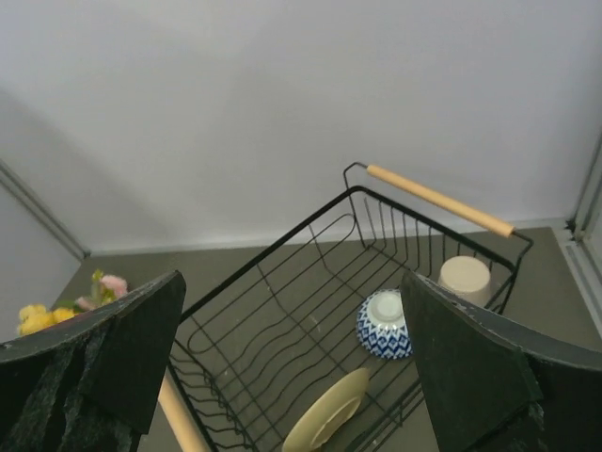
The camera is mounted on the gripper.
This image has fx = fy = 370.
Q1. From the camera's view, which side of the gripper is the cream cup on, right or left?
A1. right

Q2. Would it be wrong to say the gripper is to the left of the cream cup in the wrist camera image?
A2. no

